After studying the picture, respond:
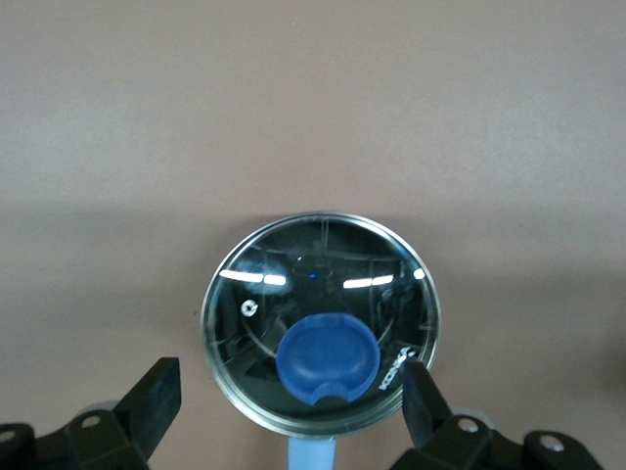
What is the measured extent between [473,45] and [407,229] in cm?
17.0

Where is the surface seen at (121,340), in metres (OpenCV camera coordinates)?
(-0.186, 0.097, 0.361)

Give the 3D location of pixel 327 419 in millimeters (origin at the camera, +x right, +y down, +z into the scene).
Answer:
(8, 136, 284)

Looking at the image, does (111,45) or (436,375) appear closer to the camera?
(111,45)

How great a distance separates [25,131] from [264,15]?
232 mm

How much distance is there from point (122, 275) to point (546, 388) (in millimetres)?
426

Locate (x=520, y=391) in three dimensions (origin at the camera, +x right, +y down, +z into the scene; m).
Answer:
(0.204, 0.151, 0.374)

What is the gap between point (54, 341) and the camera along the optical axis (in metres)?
0.359

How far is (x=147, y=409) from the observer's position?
0.121 metres

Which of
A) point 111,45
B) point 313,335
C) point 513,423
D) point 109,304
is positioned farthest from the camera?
point 513,423

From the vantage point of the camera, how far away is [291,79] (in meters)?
0.329

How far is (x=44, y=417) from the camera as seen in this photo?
371mm

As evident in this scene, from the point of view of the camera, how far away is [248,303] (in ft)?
0.869

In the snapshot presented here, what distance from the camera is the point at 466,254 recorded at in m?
0.354

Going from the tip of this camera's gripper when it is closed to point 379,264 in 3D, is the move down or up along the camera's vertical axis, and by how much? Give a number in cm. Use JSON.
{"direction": "up", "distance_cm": 4.4}

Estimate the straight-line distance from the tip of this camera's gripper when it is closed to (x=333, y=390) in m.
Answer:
0.068

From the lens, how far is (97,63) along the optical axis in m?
0.323

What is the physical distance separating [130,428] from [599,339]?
1.384 feet

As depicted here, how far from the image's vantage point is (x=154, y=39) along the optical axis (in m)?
0.321

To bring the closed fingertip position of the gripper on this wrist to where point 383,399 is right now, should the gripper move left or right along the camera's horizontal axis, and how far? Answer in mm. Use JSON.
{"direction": "right", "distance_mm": 60}

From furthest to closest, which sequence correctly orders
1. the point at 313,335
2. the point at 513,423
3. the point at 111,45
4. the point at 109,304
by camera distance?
the point at 513,423 > the point at 109,304 > the point at 111,45 > the point at 313,335

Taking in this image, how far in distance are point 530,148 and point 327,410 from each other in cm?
28.7

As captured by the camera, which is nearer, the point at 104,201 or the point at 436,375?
the point at 104,201

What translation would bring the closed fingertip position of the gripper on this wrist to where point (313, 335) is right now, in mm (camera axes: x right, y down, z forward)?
(9, -6, 58)

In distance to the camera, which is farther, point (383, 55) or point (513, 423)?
point (513, 423)

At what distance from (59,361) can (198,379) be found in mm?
134

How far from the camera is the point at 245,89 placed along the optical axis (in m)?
0.329
